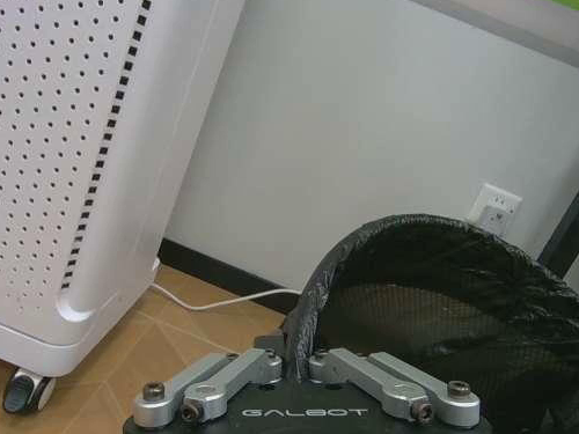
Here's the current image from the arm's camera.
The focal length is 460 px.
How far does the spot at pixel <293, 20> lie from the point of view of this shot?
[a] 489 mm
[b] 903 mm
b
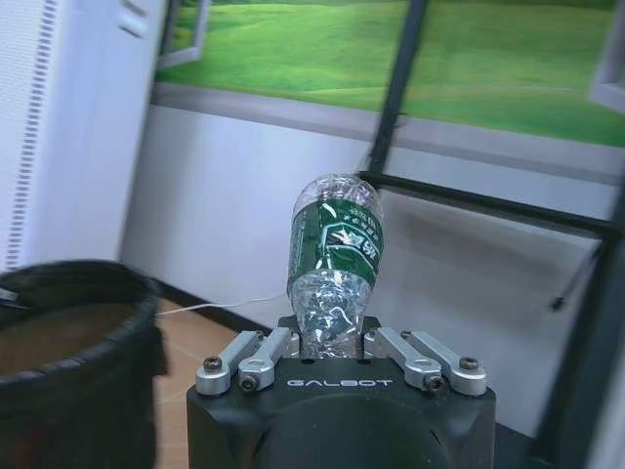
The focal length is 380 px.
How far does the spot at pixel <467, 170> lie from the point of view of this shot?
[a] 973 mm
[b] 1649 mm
a
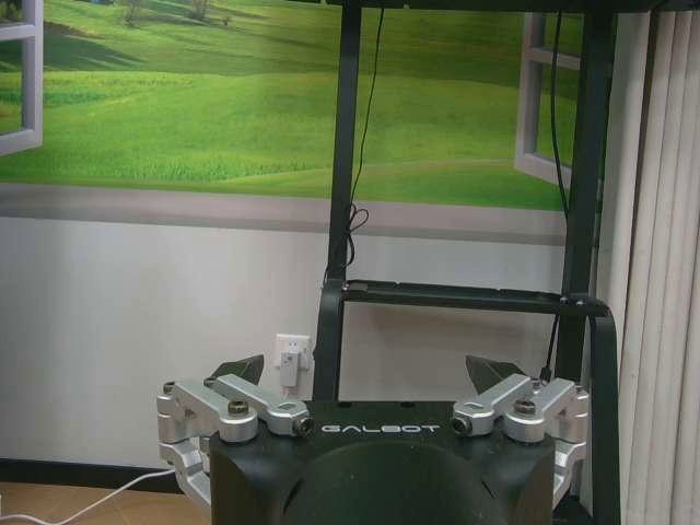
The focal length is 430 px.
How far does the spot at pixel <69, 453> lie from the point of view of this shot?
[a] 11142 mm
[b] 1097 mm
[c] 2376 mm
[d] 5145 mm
b
